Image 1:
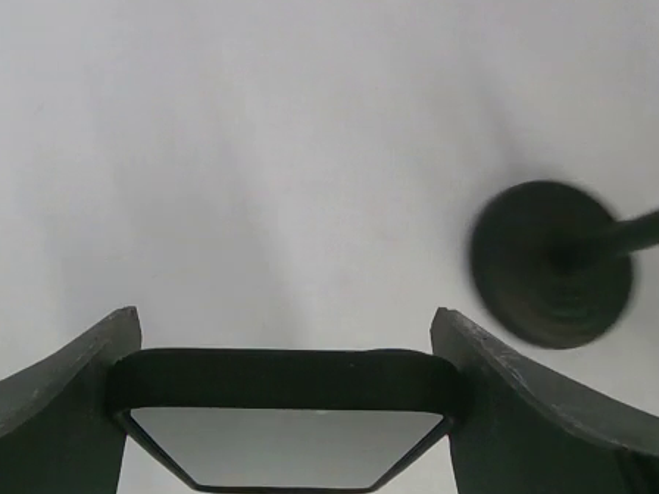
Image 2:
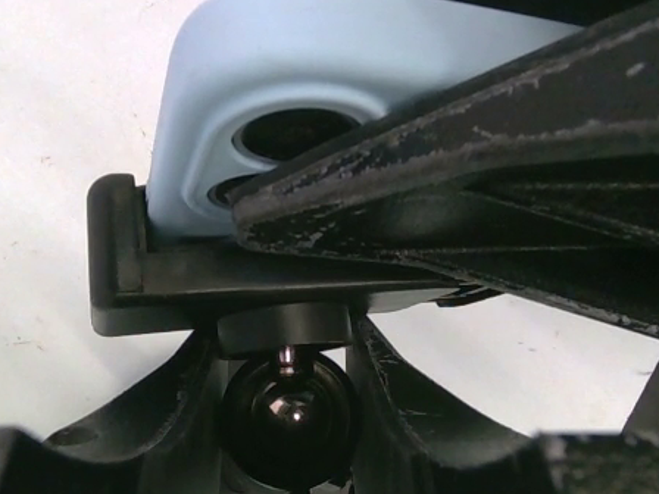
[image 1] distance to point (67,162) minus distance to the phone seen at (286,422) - 24.7 centimetres
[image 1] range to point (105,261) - 34.4 centimetres
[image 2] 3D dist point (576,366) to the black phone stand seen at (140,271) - 29.7 centimetres
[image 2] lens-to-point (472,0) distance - 9.0 centimetres
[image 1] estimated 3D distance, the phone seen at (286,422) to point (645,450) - 6.2 centimetres
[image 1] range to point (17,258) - 33.5 centimetres
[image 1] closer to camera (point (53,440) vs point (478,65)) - point (53,440)
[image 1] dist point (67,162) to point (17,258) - 6.8 centimetres
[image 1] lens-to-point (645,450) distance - 6.2 centimetres
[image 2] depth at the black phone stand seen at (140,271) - 10.5 centimetres
